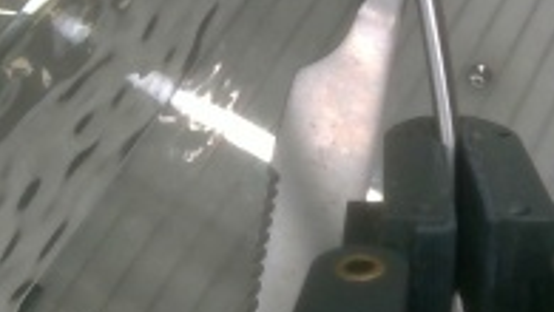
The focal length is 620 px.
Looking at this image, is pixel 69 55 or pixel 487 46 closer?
pixel 69 55

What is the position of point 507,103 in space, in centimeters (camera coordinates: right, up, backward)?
(7.2, 1.6, -18.3)

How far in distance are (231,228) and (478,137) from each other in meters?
0.095

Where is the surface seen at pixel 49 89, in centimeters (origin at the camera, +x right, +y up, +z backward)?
(-4.2, 1.3, -12.6)

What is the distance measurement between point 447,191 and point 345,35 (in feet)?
0.356

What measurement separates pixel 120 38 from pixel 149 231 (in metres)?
0.059

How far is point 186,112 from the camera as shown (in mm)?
183

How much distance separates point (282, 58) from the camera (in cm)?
18.7

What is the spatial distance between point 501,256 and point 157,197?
12.0cm

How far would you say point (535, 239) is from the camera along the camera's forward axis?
7.3cm

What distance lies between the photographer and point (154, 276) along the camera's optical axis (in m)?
0.173

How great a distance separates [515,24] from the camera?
0.189 m

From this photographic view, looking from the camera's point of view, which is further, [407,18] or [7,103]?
[407,18]

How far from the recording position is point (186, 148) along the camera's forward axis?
0.181 m

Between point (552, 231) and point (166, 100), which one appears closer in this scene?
point (552, 231)

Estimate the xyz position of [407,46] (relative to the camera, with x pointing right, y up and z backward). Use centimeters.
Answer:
(4.1, 3.4, -18.7)

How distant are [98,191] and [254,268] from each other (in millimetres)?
46

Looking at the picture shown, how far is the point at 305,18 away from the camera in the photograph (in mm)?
190

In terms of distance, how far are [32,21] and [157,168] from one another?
7.3 centimetres

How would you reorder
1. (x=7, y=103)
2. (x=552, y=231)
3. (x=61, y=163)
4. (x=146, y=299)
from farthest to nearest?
1. (x=146, y=299)
2. (x=61, y=163)
3. (x=7, y=103)
4. (x=552, y=231)

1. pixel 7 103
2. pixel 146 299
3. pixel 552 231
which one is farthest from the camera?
pixel 146 299

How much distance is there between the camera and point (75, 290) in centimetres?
17.3

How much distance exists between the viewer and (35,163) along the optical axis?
0.448 feet
